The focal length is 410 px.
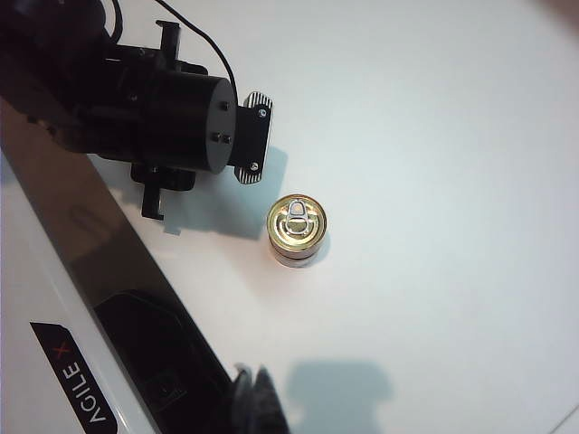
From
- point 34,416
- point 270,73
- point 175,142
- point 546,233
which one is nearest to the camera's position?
point 175,142

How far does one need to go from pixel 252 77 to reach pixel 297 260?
238 mm

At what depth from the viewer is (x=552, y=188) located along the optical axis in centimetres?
46.6

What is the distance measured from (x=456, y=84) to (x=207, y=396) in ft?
1.467

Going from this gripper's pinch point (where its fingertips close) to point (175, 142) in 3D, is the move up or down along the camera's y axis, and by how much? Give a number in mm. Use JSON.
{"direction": "up", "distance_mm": 80}

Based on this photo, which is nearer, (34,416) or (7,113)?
(34,416)

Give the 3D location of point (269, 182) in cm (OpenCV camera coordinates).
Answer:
(-2.8, -3.7, 45.4)

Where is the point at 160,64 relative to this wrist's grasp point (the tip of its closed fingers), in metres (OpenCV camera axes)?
(-0.067, -0.123, 0.140)

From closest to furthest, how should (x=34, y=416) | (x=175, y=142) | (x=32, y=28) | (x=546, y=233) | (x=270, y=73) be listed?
(x=32, y=28) → (x=175, y=142) → (x=34, y=416) → (x=546, y=233) → (x=270, y=73)

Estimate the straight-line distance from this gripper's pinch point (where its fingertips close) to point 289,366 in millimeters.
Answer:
317

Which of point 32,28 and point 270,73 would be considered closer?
point 32,28

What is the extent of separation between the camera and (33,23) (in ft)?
0.644

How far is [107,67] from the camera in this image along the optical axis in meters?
0.231

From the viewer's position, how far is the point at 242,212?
1.447 feet

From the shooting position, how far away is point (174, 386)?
0.386m

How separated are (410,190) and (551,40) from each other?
0.295m

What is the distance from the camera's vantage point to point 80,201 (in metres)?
0.438

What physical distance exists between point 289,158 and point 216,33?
0.192 meters

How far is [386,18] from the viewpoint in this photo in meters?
0.533

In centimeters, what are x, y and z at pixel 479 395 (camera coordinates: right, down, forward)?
(17.5, 17.1, 39.3)

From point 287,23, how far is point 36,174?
1.126ft

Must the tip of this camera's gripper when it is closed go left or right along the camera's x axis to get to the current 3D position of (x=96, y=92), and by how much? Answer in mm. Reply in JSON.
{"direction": "left", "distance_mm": 100}

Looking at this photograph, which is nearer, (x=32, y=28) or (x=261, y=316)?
(x=32, y=28)

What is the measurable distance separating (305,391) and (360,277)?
4.82 inches

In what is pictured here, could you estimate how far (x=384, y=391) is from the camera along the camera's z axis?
0.391 metres

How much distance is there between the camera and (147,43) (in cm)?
50.4

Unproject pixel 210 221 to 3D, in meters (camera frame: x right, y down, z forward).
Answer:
(-0.090, 0.006, 0.437)
